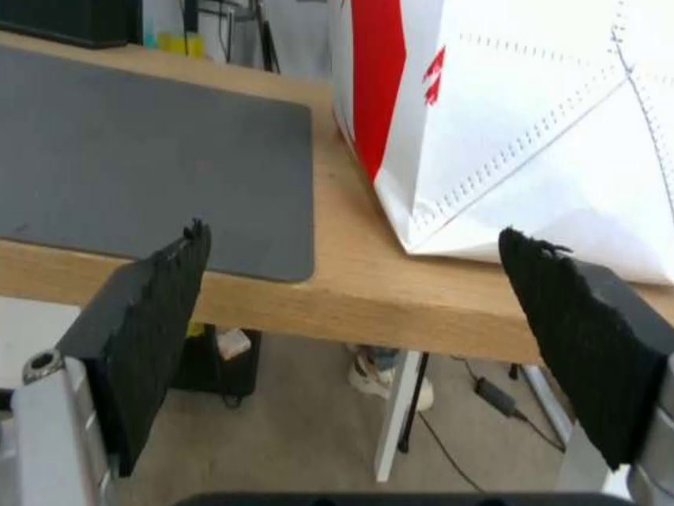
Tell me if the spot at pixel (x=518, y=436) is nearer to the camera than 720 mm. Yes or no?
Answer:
no
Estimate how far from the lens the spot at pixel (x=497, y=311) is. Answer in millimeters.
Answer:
204 mm
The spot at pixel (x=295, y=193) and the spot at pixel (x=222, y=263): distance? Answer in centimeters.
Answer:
9.9 cm
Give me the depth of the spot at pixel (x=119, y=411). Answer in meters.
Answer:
0.078 m
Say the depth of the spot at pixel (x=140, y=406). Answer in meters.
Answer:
0.086 m
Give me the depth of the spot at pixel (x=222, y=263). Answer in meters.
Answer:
0.187 m
